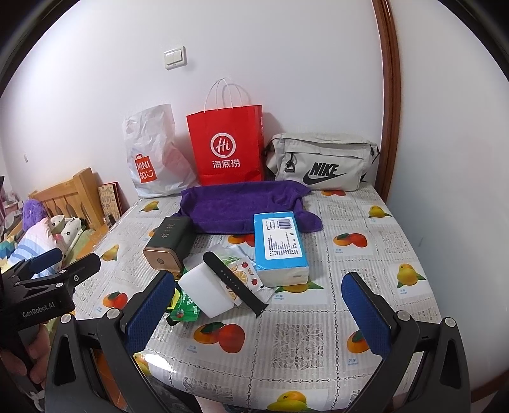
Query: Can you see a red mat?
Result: no
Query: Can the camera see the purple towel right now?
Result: yes
